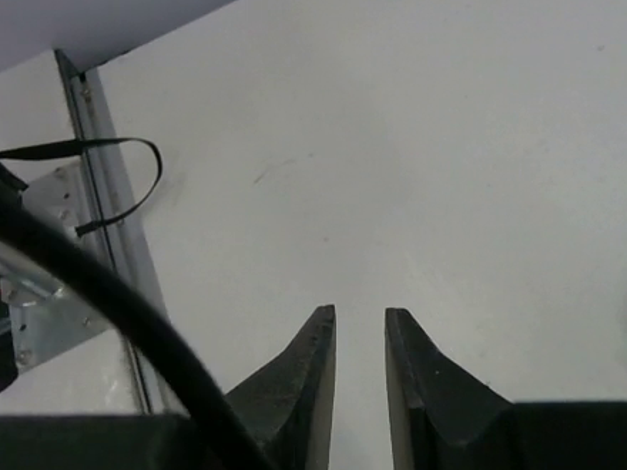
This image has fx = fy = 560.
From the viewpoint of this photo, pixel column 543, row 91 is 48.9 cm away.
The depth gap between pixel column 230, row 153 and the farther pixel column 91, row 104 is 9.2 cm.
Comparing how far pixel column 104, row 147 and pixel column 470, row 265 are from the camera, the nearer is pixel column 470, row 265.
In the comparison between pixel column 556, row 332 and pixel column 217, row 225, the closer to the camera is pixel column 556, row 332.
